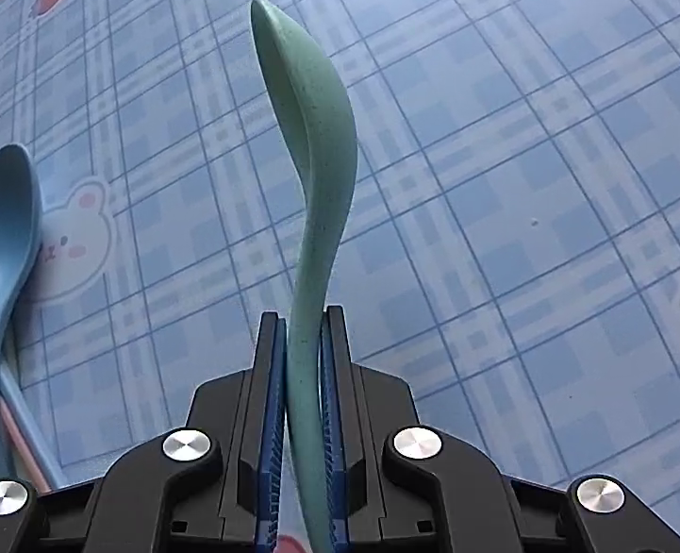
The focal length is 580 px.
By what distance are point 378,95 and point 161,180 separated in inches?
3.26

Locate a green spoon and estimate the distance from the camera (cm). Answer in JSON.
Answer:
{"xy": [315, 171], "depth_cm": 11.6}

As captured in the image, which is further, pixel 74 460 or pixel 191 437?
pixel 74 460

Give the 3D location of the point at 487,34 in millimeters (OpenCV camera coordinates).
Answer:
(48, -75, 170)

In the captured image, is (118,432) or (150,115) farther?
(150,115)

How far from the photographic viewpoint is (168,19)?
0.748 ft

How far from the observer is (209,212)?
0.617 feet

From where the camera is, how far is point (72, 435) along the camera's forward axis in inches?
7.17

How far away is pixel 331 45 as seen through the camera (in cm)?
19.0

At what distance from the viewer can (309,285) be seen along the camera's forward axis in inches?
4.58

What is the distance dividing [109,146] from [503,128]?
0.495ft

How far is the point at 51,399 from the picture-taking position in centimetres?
19.0

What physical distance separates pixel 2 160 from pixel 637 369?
23.6 centimetres

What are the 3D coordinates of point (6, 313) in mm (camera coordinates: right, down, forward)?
(-125, 18, 195)

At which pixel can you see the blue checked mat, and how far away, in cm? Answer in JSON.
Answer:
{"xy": [640, 86], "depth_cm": 14.6}

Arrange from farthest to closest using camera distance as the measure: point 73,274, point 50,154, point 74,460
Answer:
point 50,154 > point 73,274 > point 74,460

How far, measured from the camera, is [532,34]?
0.537ft

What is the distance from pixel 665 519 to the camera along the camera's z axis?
0.379 feet

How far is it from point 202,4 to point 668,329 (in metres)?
0.212
